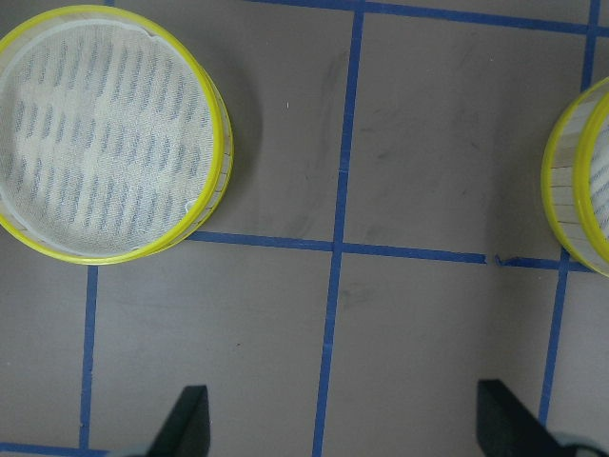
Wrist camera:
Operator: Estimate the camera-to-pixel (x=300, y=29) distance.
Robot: 429 mm.
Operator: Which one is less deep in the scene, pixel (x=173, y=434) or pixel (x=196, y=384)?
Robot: Pixel (x=173, y=434).
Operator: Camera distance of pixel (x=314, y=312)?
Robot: 453 mm.
